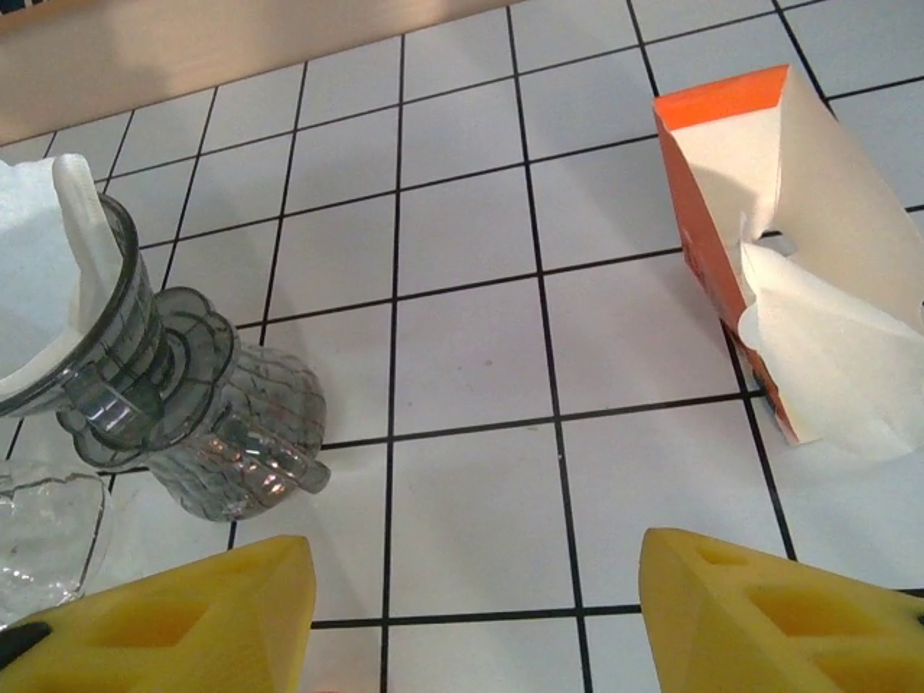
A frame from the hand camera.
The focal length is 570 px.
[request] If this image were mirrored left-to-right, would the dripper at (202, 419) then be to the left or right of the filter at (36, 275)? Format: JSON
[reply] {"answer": "left"}
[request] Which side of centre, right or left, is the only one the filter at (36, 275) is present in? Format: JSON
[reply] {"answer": "left"}
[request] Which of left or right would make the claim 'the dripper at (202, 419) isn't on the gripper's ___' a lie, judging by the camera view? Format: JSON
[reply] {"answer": "left"}
